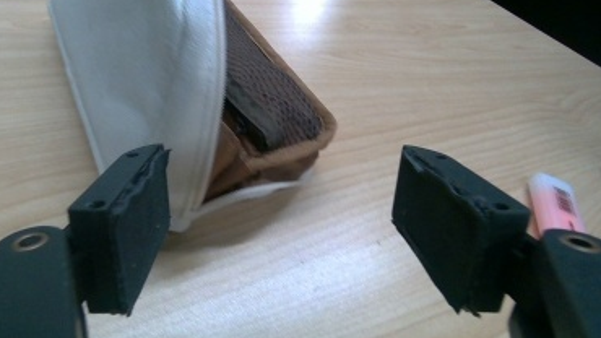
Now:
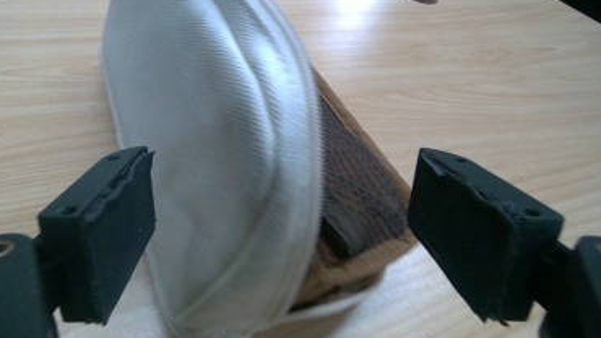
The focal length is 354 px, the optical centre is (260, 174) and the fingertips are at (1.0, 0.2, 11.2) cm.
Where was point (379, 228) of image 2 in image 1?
[294, 130]
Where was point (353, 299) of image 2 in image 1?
[275, 185]
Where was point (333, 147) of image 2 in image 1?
[255, 67]
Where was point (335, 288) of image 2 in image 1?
[257, 173]
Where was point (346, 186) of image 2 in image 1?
[265, 94]
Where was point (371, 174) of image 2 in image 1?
[289, 91]
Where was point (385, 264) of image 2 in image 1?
[300, 155]
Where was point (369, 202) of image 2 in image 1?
[285, 108]
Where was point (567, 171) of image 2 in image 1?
[467, 116]
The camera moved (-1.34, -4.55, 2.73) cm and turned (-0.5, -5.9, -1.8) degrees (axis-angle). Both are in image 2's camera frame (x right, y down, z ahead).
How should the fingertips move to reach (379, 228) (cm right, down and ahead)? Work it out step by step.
Match in image 1: (294, 130)
Lens distortion: small
Without the rotation = (294, 130) rotated by (0.5, 5.9, 1.8) degrees = (333, 128)
Disparity in y = 128 − 228 = -100 px
Pixels from centre = 128 − 174 = -46 px
Depth = (focal length × move down − pixels from centre × move ahead) ÷ disparity = (354 × (-4.55) − (-46) × 2.73) ÷ (-100) = (-1610.7 − (-125.58)) ÷ (-100) = -1485.12 ÷ (-100) = 14.9 cm
Right of the camera = (x − centre x) × depth ÷ focal length = (379 − 260) × 14.9 ÷ 354 = 5.0 cm
Down from the camera = (y − centre y) × depth ÷ focal length = (228 − 174) × 14.9 ÷ 354 = 2.3 cm
From the fingertips = (right, down, depth) − fingertips = (5.0, 2.3, 14.9) − (1.0, 0.2, 11.2) = (4.0, 2.1, 3.7) cm
Is that point where the fingertips would close? no
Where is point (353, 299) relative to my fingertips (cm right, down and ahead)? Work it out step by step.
Match in image 1: (275, 185)
Lens distortion: small
Without the rotation = (275, 185) rotated by (0.5, 5.9, 1.8) degrees = (311, 183)
Disparity in y = 183 − 299 = -116 px
Pixels from centre = 183 − 174 = 9 px
Depth = (focal length × move down − pixels from centre × move ahead) ÷ disparity = (354 × (-4.55) − 9 × 2.73) ÷ (-116) = (-1610.7 − 24.57) ÷ (-116) = -1635.27 ÷ (-116) = 14.1 cm
Right of the camera = (x − centre x) × depth ÷ focal length = (353 − 260) × 14.1 ÷ 354 = 3.7 cm
Down from the camera = (y − centre y) × depth ÷ focal length = (299 − 174) × 14.1 ÷ 354 = 5.0 cm
From the fingertips = (right, down, depth) − fingertips = (3.7, 5.0, 14.1) − (1.0, 0.2, 11.2) = (2.7, 4.8, 2.9) cm
Is that point where the fingertips would close? no
